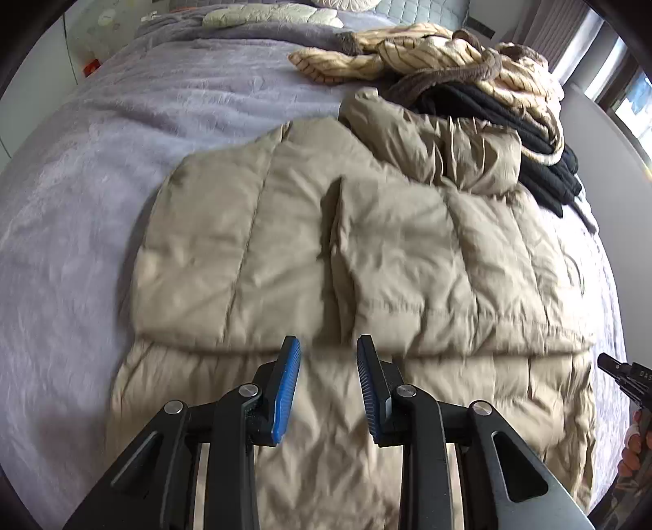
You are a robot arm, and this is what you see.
depth from camera for pixel 320,313
Measure in mm. -> Around 153 mm.
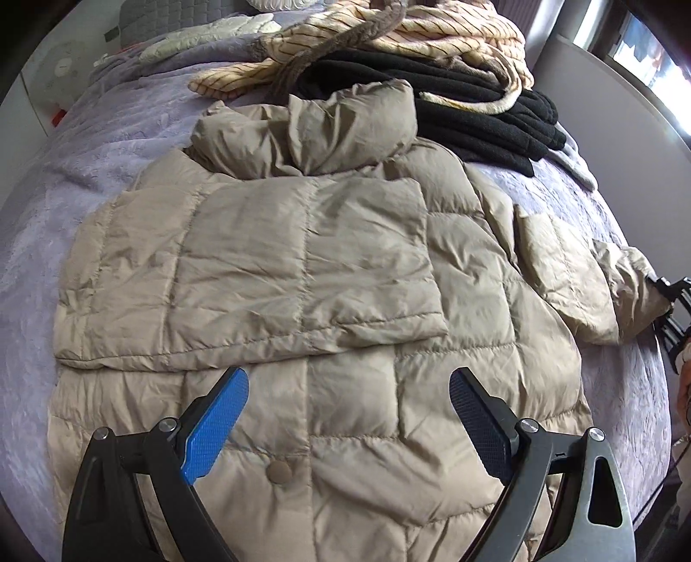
depth from camera for pixel 400,361
Measure in mm. -> Around 171 mm.
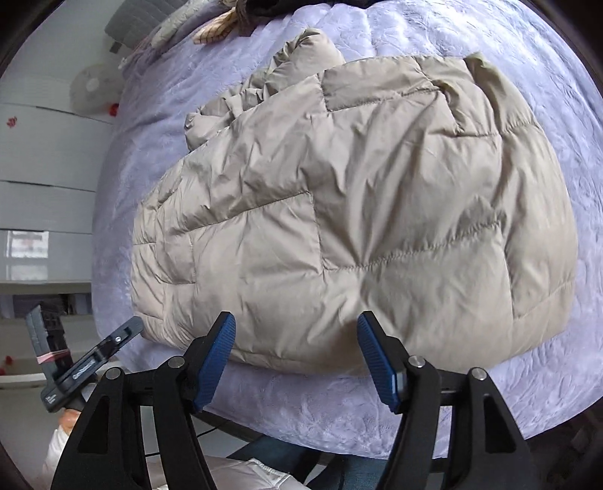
depth from camera for pixel 438,213
Measure in mm. -> Around 121 mm.
